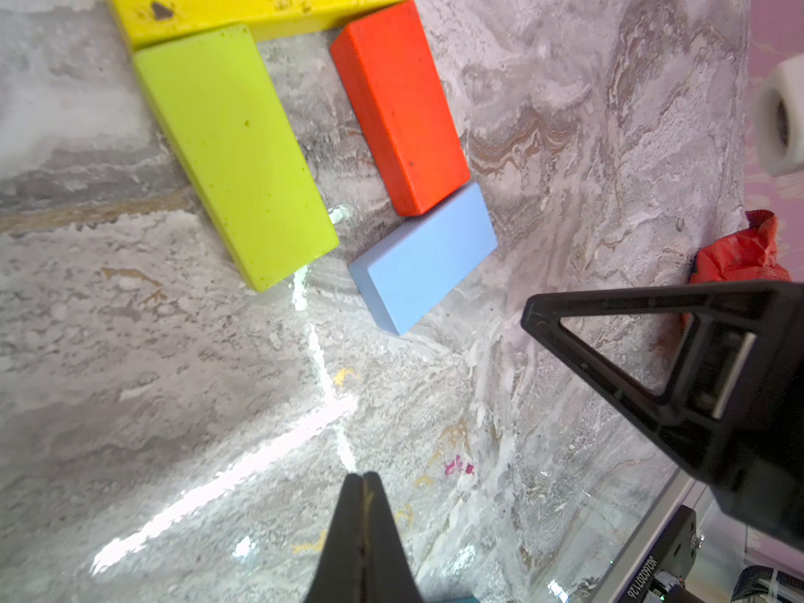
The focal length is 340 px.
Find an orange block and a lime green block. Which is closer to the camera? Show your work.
Orange block: pixel (381, 53), depth ≈ 10.8 cm
Lime green block: pixel (207, 84), depth ≈ 8.5 cm
Compare the depths: 8.5 < 10.8
Closer to the camera: lime green block
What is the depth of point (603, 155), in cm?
20.5
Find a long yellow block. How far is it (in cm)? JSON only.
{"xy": [153, 21], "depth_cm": 7.8}
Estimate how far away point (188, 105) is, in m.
0.08
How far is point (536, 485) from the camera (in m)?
0.21
